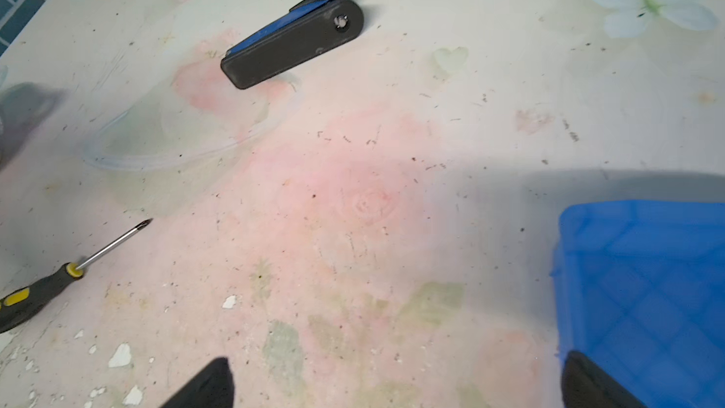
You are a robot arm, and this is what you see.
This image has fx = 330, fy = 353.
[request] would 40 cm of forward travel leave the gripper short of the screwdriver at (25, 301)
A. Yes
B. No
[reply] B. No
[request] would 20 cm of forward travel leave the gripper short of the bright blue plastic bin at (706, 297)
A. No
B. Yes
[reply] A. No
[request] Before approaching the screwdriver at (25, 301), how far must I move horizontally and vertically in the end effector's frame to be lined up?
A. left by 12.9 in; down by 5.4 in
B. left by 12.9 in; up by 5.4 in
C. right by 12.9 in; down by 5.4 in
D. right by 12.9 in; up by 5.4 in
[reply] A. left by 12.9 in; down by 5.4 in
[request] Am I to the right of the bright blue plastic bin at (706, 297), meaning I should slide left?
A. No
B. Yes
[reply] A. No
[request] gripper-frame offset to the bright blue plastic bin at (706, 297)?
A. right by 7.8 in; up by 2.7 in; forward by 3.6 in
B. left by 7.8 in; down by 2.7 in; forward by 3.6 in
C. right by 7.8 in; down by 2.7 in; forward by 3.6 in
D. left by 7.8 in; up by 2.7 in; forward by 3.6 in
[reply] C. right by 7.8 in; down by 2.7 in; forward by 3.6 in
